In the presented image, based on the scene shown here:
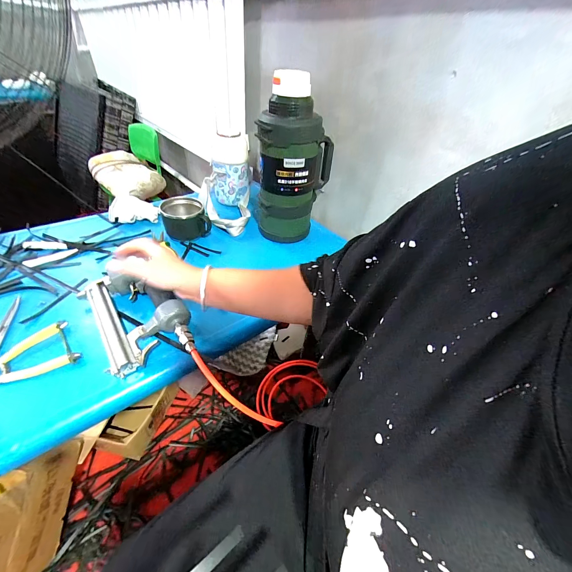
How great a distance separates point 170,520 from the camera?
0.289m

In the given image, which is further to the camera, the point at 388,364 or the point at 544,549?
the point at 388,364

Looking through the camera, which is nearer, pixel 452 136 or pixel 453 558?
pixel 453 558

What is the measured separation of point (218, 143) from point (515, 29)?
37.90 inches

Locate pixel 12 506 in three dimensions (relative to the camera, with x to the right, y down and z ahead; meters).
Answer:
(-0.488, 0.394, 0.467)

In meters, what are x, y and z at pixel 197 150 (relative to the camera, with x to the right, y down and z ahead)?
(-0.441, -0.674, 1.297)

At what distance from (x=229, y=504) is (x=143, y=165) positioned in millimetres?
1930

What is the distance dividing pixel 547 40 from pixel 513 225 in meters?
0.479

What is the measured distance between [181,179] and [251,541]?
180.5 cm

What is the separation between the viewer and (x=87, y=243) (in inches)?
25.38

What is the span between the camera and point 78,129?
73.30 inches

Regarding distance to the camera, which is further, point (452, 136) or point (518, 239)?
point (452, 136)

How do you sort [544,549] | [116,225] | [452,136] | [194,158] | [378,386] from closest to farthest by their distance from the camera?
[544,549] < [378,386] < [452,136] < [116,225] < [194,158]

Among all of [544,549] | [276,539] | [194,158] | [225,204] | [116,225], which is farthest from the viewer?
[194,158]

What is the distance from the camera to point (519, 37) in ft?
1.289

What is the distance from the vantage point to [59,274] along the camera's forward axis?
1.851ft

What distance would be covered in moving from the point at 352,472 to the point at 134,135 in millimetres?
2084

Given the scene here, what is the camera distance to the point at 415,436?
0.521 feet

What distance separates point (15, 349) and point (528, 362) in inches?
24.31

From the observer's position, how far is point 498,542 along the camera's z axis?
131mm

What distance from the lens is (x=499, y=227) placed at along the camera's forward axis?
0.509 feet

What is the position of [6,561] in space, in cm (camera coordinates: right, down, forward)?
(-49.9, 49.1, 46.6)

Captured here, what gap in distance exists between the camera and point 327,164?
711mm
